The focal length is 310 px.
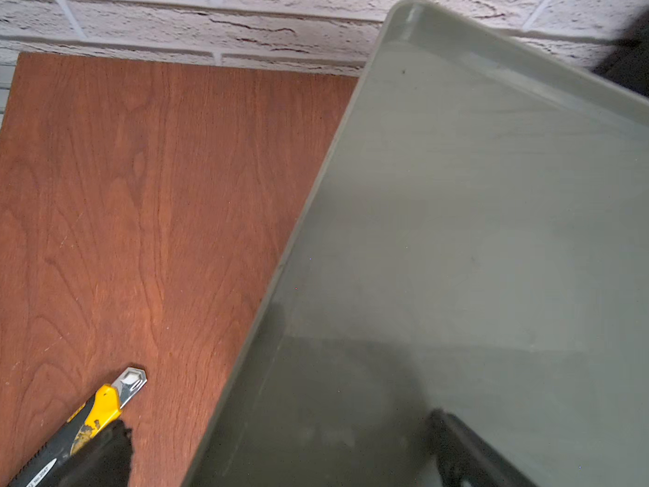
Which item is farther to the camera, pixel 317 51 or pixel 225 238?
pixel 317 51

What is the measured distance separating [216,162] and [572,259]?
12.00 inches

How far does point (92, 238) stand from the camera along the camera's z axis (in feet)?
0.946

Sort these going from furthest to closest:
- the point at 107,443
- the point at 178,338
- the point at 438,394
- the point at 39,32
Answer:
the point at 39,32 → the point at 178,338 → the point at 438,394 → the point at 107,443

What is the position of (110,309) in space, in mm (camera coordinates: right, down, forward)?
(-207, 59, 276)

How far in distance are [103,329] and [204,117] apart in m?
0.234

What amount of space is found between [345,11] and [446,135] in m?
0.258

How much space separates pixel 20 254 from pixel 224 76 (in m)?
0.279

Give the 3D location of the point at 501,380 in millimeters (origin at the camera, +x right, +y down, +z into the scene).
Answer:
(58, 43, 112)

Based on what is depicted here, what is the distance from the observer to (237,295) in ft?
0.991

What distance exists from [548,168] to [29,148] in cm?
43.9

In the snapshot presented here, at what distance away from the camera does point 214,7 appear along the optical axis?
30.1 centimetres

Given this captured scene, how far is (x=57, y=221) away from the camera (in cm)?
28.6

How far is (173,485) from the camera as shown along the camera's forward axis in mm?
253

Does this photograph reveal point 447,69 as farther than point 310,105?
No

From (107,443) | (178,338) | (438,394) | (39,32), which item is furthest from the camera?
(39,32)

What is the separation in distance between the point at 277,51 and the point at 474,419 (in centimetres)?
37.0

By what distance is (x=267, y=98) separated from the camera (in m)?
0.362

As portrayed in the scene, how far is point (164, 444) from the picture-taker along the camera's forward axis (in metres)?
0.260

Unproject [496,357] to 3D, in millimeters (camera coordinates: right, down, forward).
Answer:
(57, 36, 114)

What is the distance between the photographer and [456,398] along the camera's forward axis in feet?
0.352

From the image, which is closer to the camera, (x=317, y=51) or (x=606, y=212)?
(x=606, y=212)

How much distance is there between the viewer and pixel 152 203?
0.308m
